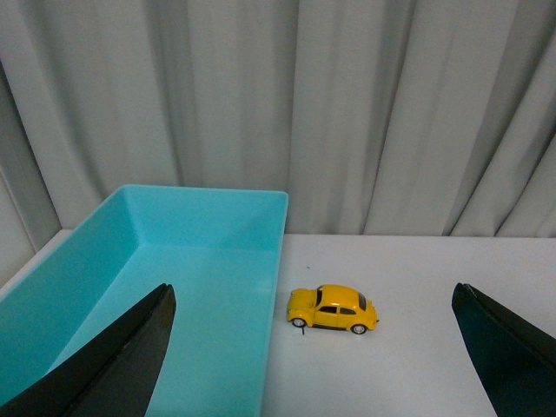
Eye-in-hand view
how about the white table @ <408, 365>, is it farther than 70 cm from the camera no
Guess how far the yellow beetle toy @ <333, 310> is from the lens. Give it in centimeters. The depth is 39.6 cm.
Distance, the yellow beetle toy @ <333, 310> to the white table @ <408, 365>? Give it in centimeters. Just about 9.7 cm.
What's the depth to the spot at pixel <309, 349>? Give it in centimeters. I'd say 38.7 cm.
